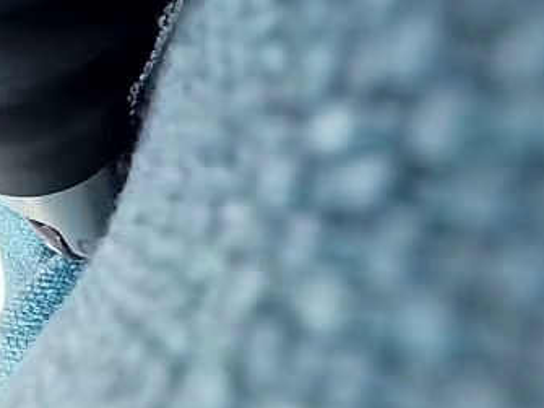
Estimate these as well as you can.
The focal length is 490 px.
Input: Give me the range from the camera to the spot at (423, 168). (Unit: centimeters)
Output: It's 6.5 centimeters away.
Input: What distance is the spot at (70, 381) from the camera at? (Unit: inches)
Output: That's 2.0 inches.
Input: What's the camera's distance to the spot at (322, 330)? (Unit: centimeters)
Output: It's 7.4 centimeters away.
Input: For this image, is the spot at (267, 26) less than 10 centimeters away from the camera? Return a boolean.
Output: true
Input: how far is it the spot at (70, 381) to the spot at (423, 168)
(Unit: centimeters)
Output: roughly 4.8 centimeters
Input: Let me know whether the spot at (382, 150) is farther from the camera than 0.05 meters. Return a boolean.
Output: true
